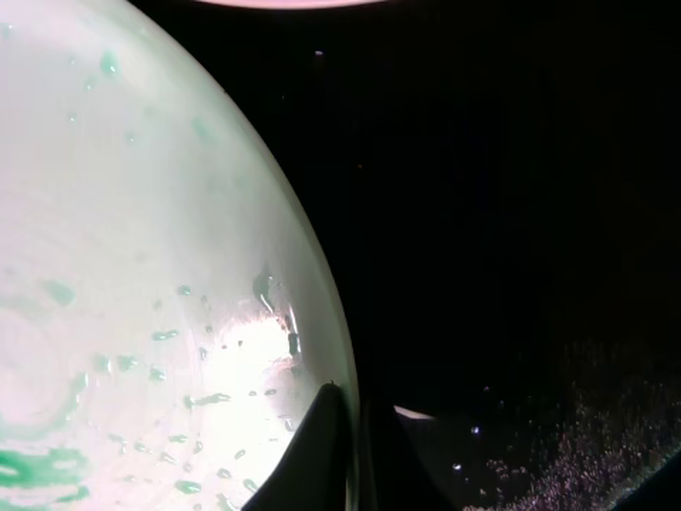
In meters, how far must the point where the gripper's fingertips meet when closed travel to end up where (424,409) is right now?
0.018

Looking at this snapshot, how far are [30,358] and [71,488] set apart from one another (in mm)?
37

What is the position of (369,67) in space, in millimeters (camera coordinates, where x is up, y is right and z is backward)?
(35, 5, -85)

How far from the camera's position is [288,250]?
9.7 centimetres

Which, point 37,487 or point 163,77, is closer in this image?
point 163,77

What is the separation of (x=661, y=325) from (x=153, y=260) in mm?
104

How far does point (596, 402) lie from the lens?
0.093 meters

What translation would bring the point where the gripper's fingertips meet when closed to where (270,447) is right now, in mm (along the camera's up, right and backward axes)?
(-10, -17, -11)

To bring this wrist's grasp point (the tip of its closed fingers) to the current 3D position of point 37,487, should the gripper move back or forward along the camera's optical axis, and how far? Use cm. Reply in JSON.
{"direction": "forward", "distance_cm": 2.7}

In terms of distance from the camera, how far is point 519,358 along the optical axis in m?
0.093

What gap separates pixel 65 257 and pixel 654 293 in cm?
12.3

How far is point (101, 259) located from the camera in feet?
0.335

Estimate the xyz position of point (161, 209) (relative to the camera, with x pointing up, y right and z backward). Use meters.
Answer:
(0.010, -0.038, -0.097)

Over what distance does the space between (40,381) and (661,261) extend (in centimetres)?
14.1

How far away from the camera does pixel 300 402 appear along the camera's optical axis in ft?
0.339

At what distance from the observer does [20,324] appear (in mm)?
111

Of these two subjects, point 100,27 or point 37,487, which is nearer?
point 100,27

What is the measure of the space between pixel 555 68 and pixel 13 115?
4.24 inches

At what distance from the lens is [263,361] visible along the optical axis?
10.3 cm

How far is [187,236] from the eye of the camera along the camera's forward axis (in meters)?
0.098

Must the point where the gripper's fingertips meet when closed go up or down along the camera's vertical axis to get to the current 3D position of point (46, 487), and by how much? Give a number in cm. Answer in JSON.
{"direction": "down", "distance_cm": 2.7}

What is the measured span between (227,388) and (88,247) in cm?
4.4

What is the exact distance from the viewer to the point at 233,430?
4.23 inches

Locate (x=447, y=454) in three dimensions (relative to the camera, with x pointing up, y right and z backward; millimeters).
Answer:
(-44, 23, -100)
